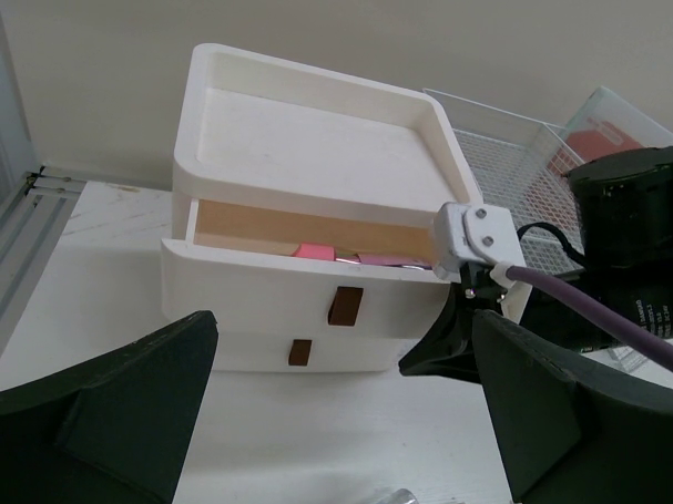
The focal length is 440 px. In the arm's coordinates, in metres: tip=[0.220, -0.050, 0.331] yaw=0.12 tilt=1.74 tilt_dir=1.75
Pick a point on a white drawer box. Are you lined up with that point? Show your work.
White drawer box: pixel (310, 144)
Where the gripper would land if lowered straight down: below the picture
Error right in the picture ≈ -0.019 m
Error up in the picture ≈ 0.289 m
Picture right, in the arm's axes = (cos(yaw), sin(yaw)) = (cos(0.12), sin(0.12)) = (0.993, 0.120)
Picture up, in the arm's axes = (-sin(yaw), cos(yaw)) = (-0.120, 0.993)
Move = error right × picture right + error up × picture up = -0.019 × (0.993, 0.120) + 0.289 × (-0.120, 0.993) = (-0.054, 0.285) m
Target = tip + move = (0.220, -0.050) + (-0.054, 0.285) = (0.166, 0.235) m
Length of the move = √((-0.054)² + 0.285²) = 0.290 m
Lined up (within 0.02 m)? 0.290 ≥ 0.02, so no
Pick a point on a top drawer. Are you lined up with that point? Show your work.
Top drawer: pixel (299, 238)
Where the gripper would land if lowered straight down: below the picture
Error right in the picture ≈ -0.011 m
Error up in the picture ≈ 0.204 m
Picture right, in the arm's axes = (cos(yaw), sin(yaw)) = (cos(0.12), sin(0.12)) = (0.993, 0.120)
Picture up, in the arm's axes = (-sin(yaw), cos(yaw)) = (-0.120, 0.993)
Move = error right × picture right + error up × picture up = -0.011 × (0.993, 0.120) + 0.204 × (-0.120, 0.993) = (-0.035, 0.201) m
Target = tip + move = (0.220, -0.050) + (-0.035, 0.201) = (0.185, 0.151) m
Length of the move = √((-0.035)² + 0.201²) = 0.204 m
Lined up (within 0.02 m)? 0.204 ≥ 0.02, so no
